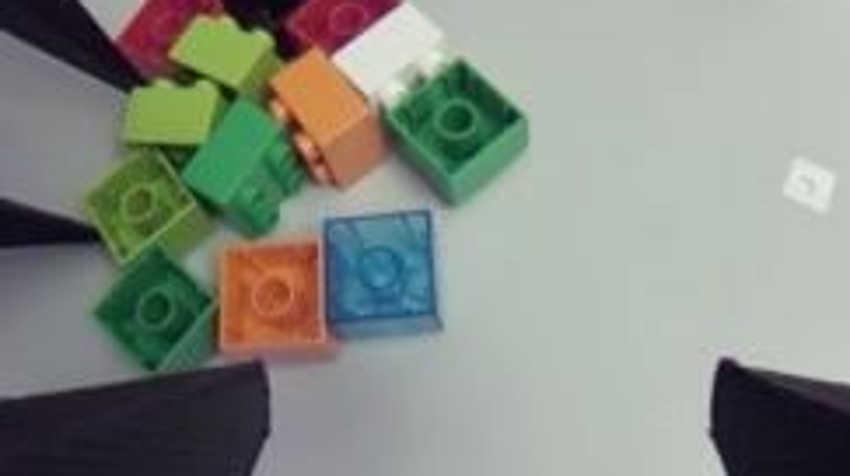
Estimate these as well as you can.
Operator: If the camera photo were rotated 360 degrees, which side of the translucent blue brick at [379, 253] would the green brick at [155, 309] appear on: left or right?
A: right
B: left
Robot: B
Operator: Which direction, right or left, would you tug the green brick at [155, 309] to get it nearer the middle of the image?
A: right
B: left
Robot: A
